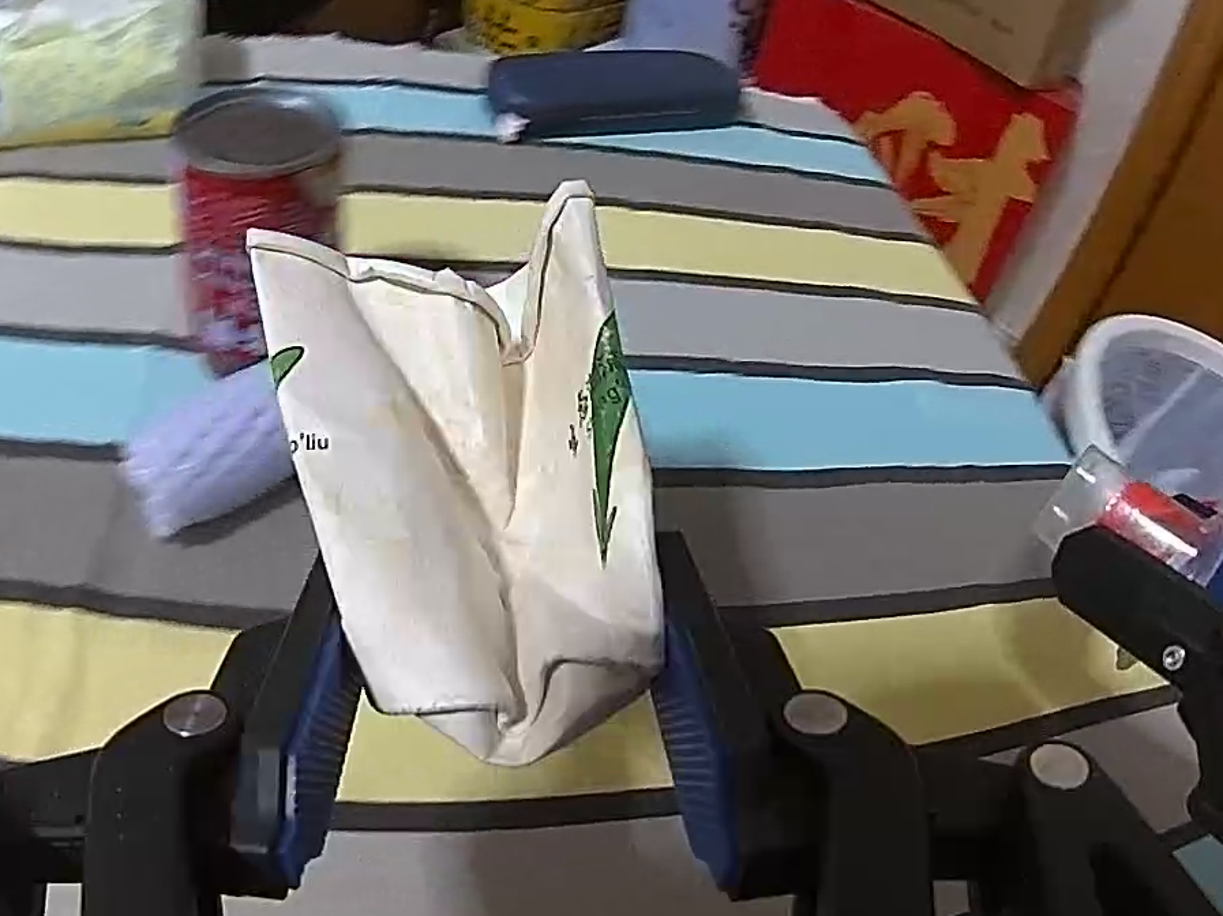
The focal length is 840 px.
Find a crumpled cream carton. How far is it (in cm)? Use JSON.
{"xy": [480, 487], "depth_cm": 11.3}
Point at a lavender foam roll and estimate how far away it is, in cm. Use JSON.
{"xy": [214, 466], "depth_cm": 20.6}
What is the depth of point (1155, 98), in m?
0.76
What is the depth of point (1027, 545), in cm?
24.8
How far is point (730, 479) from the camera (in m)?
0.26
